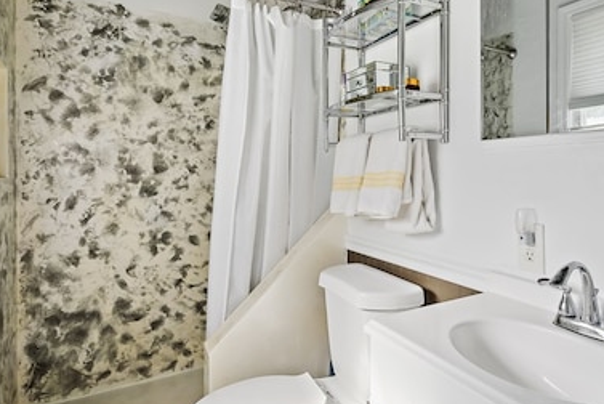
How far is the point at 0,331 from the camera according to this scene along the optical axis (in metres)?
2.04

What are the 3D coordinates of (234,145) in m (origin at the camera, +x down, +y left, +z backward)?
(-0.27, 0.29, -2.00)

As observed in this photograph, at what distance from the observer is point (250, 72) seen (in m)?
1.99

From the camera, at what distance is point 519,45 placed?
42.3 inches

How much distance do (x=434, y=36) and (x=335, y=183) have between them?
26.6 inches

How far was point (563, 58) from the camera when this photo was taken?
97 cm

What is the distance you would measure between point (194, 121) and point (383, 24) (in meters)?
1.33

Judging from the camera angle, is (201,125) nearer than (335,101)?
No

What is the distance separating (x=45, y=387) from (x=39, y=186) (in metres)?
1.00

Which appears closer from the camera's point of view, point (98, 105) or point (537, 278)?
point (537, 278)

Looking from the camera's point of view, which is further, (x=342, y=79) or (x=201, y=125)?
(x=201, y=125)

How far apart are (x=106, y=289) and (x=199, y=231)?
0.54 meters

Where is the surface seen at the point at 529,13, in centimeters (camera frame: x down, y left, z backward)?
(-51, -62, -105)

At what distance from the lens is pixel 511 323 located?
96 cm

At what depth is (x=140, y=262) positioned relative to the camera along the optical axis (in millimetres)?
2506

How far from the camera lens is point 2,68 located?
2005 mm

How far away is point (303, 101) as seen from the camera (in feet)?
6.70

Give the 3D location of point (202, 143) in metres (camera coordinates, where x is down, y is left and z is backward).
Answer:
(-0.35, 0.56, -2.59)

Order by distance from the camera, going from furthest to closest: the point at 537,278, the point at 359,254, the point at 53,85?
the point at 53,85
the point at 359,254
the point at 537,278

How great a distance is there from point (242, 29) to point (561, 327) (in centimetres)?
173

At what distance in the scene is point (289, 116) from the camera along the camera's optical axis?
79.5 inches

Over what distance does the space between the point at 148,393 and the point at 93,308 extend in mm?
529

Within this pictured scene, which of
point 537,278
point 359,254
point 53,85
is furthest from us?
point 53,85
